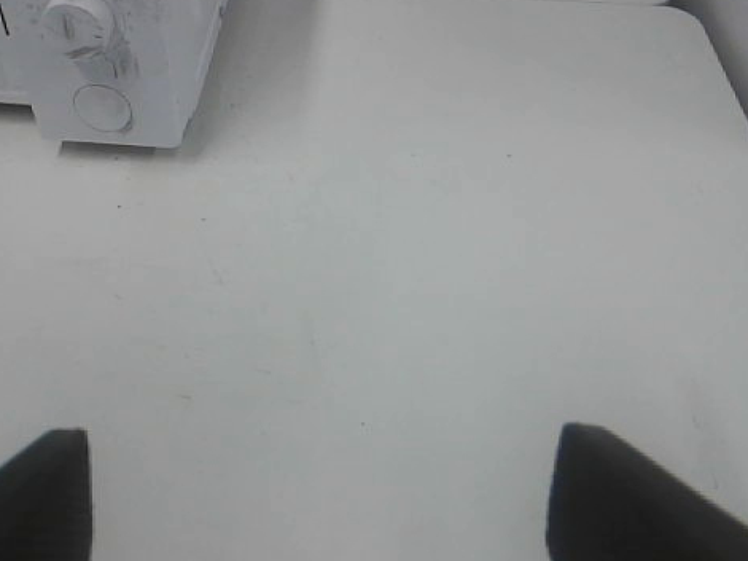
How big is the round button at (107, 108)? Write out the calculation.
True size: about 3.5 cm
Edge pixels: (75, 108), (129, 108)
Apparent size = 129 - 75 = 54 px
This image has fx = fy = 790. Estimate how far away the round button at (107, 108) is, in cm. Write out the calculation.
Distance from the camera = focal length * true size / apparent size = 790 * 3.5 / 54 = 51.2 cm
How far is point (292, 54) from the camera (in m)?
0.629
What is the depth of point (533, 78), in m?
0.614
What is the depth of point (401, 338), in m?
0.446
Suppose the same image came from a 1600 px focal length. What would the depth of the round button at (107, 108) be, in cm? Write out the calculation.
Distance from the camera = focal length * true size / apparent size = 1600 * 3.5 / 54 = 103.7 cm
